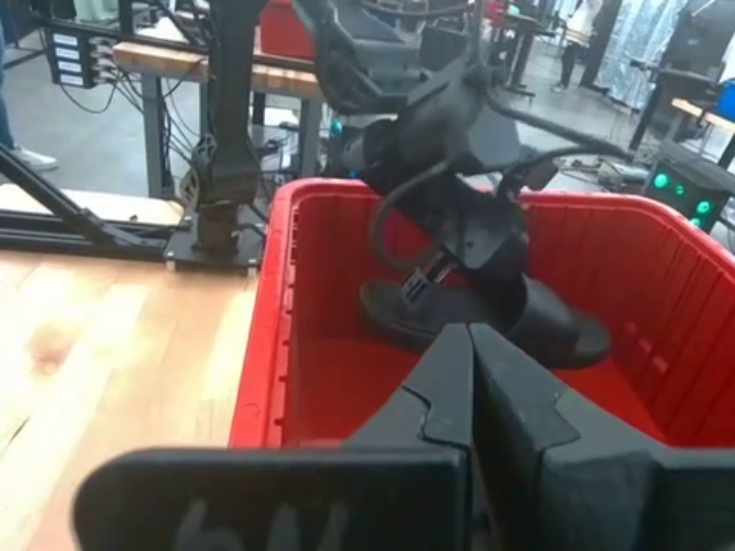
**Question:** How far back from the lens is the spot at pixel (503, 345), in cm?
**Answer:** about 9.1 cm

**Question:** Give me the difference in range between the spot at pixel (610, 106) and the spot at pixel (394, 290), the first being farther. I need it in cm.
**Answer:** about 496.2 cm

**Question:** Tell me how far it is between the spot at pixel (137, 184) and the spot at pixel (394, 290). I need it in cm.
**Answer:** about 298.6 cm

